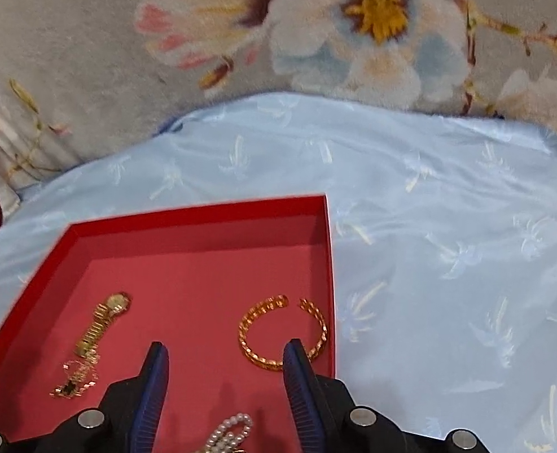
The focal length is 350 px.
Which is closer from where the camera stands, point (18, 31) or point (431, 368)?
point (431, 368)

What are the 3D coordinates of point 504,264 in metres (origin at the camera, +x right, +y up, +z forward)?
(0.184, -0.024, 0.237)

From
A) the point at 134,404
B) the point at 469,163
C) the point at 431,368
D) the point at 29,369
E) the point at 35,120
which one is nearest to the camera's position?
the point at 134,404

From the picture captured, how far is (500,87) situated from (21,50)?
601 millimetres

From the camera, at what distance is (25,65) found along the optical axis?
1.146 ft

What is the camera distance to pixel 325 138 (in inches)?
13.50

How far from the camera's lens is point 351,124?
34.8 centimetres

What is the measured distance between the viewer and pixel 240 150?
0.359m

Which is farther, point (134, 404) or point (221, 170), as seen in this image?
point (221, 170)

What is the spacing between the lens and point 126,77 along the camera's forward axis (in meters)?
0.383

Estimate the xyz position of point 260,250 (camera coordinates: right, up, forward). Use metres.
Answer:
(-0.015, -0.020, 0.294)

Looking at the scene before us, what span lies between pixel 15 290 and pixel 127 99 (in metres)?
0.278

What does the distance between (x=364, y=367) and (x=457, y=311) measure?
0.268 ft

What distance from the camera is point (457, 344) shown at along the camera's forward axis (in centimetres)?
19.9

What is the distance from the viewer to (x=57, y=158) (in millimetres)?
476

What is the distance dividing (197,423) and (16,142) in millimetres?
551

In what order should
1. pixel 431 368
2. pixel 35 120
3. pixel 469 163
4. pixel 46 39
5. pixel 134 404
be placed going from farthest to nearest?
pixel 35 120 → pixel 46 39 → pixel 469 163 → pixel 431 368 → pixel 134 404

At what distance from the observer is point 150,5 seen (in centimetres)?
30.7

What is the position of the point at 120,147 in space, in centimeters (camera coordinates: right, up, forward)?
(-22.5, 12.0, 46.2)

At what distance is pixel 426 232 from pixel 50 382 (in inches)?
12.81

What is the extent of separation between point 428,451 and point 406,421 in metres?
0.116

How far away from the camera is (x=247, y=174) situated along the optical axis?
33.9 centimetres

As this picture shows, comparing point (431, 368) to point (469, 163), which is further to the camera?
point (469, 163)
